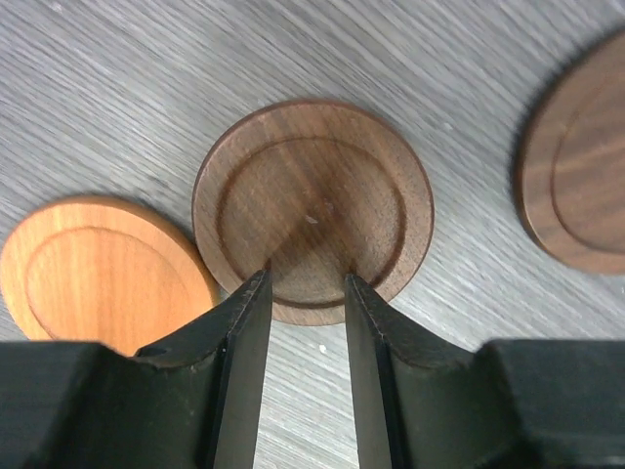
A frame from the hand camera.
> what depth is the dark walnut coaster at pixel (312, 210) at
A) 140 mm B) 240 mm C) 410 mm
A
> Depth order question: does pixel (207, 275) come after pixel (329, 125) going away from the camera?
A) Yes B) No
A
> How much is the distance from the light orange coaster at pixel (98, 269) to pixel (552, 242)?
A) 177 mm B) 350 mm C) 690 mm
A
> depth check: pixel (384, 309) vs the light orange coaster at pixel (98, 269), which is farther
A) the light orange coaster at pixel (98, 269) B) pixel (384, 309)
A
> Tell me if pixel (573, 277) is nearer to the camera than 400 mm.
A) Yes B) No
A
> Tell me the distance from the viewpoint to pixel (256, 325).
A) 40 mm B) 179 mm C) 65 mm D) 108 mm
D
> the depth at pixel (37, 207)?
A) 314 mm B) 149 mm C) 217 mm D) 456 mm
B
